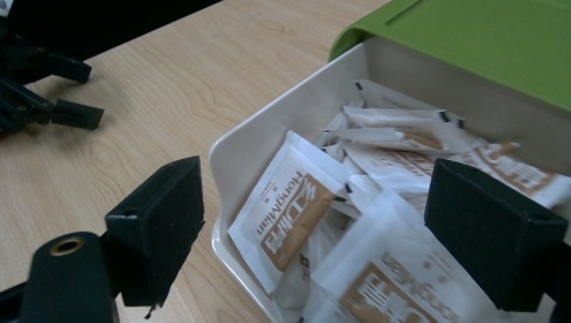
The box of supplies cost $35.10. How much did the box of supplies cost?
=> $35.10
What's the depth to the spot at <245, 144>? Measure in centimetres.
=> 14.6
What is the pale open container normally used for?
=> Holding or storing small items.
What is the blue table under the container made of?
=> It isn't blue; it's light brown with a wood-grain look.
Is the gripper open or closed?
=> Open.
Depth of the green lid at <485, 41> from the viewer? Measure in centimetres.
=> 15.0
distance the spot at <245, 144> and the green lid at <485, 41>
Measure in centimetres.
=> 13.4
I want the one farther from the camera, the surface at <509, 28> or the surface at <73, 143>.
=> surface at <73, 143>
